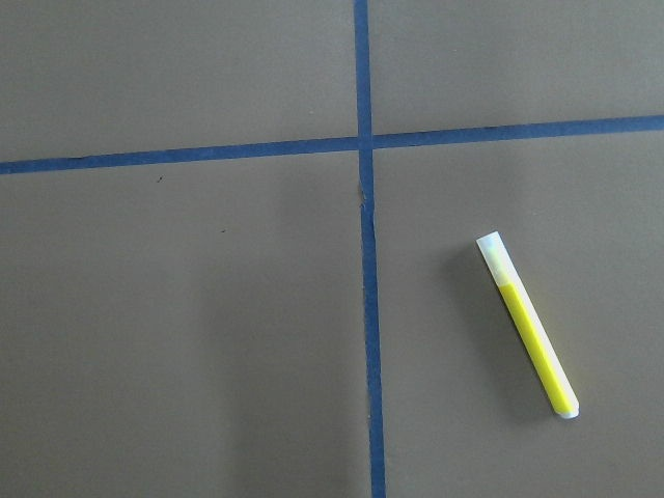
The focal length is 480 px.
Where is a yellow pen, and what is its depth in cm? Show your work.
Pixel: (563, 399)
Edge pixels: (487, 235), (571, 417)
Span in pixels = √((571 - 487)² + (417 - 235)²) = 200 px
True span ≈ 13.3 cm
Depth = focal length × true span / span in pixels = 480 × 13.3 / 200 = 31.9 cm
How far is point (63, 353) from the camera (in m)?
0.373
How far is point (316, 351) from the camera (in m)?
0.350
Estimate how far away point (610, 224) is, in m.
0.329
